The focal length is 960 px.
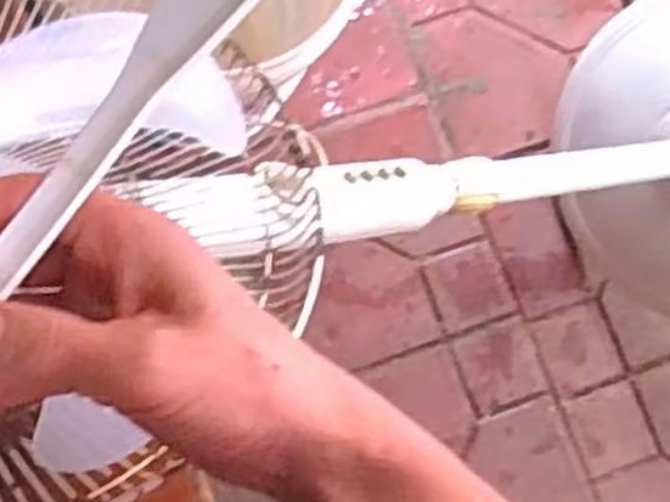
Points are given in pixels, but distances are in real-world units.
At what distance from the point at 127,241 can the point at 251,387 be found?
64 mm

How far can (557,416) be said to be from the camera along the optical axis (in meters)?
1.209

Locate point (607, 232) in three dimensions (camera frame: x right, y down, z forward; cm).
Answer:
(30.4, -2.4, 119.3)

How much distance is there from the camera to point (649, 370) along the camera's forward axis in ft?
4.033

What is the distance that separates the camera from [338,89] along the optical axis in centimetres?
120.2

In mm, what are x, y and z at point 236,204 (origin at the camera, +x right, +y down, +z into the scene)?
(-58, -27, 545)

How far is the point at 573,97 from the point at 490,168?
400 mm

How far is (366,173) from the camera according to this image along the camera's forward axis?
729 millimetres

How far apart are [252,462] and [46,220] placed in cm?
10.7

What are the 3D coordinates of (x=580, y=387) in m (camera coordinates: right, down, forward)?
(0.278, 0.158, 1.221)

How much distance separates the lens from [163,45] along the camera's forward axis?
32.6 centimetres

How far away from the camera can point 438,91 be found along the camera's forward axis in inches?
48.52

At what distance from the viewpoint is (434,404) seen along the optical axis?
3.820ft

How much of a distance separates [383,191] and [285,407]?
1.437ft

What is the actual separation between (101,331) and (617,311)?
1011 mm

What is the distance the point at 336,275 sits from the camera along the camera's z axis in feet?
3.787

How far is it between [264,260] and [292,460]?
20.1cm

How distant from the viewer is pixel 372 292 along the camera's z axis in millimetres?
1171
